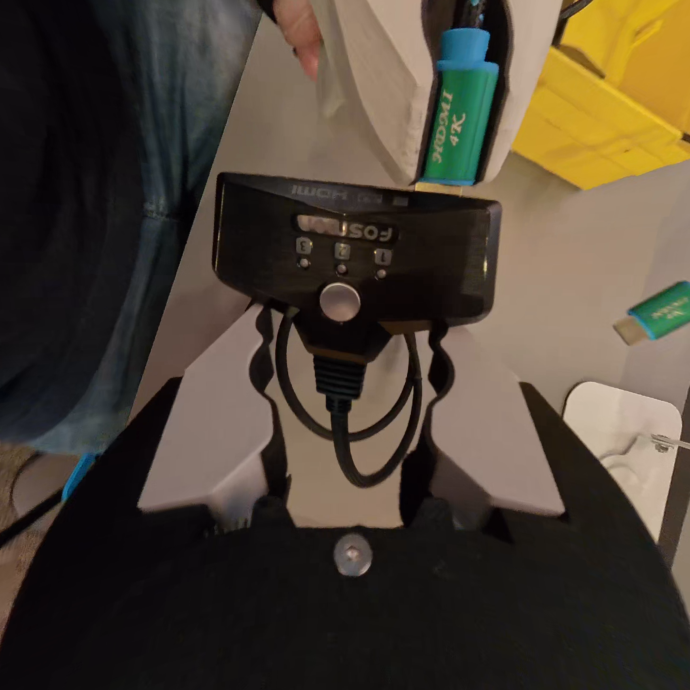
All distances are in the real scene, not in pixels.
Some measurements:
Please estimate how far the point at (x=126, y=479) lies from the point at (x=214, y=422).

1.9 centimetres

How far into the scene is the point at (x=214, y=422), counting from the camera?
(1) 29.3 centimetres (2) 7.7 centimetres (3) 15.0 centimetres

(2) 7.7 centimetres

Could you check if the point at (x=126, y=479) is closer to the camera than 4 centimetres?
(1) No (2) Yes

(1) No

